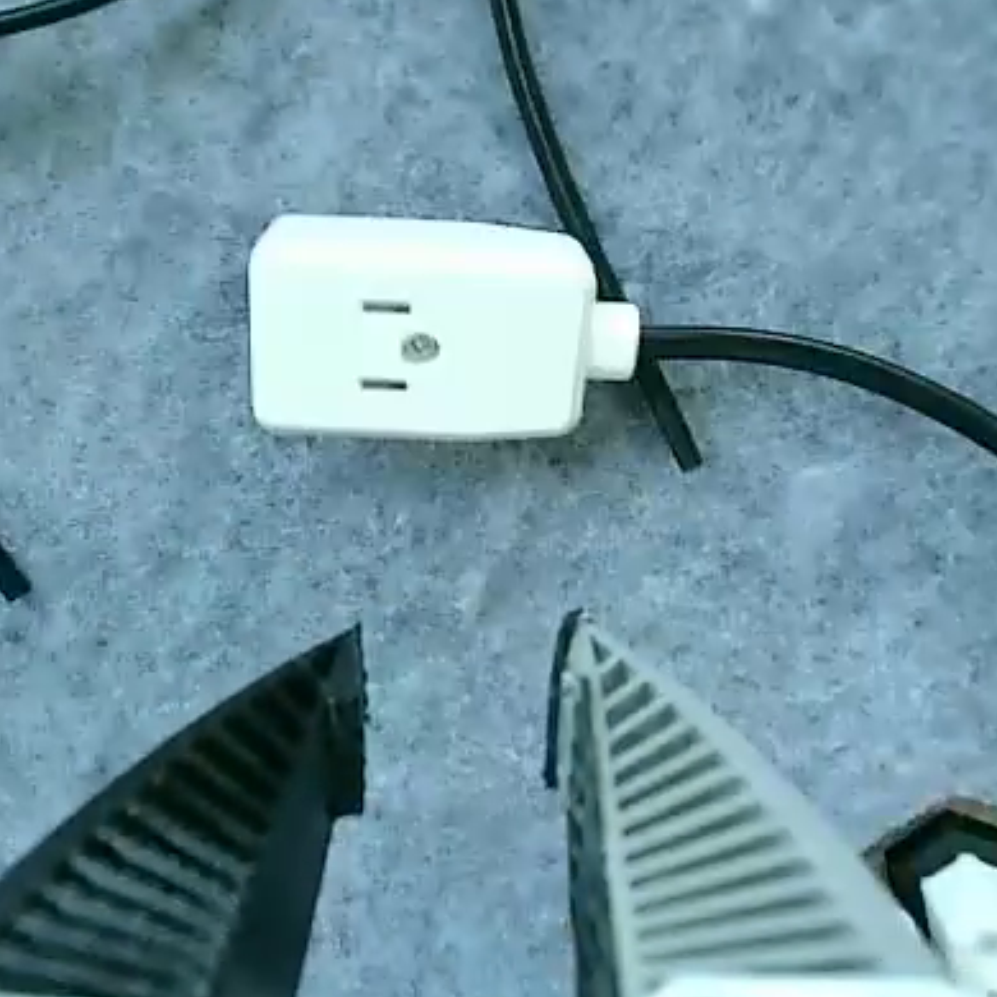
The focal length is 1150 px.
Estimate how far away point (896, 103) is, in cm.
16.8
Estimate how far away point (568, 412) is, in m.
0.16
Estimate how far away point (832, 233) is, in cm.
17.4
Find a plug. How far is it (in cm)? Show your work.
Location: (392, 328)
Opposite edges: (252, 323), (638, 335)
Span in the image = √((638 − 252)² + (335 − 323)²) = 386 px
Real span ≈ 5.4 cm
Depth = focal length × real span / span in the image = 1150 × 5.4 / 386 = 16.1 cm
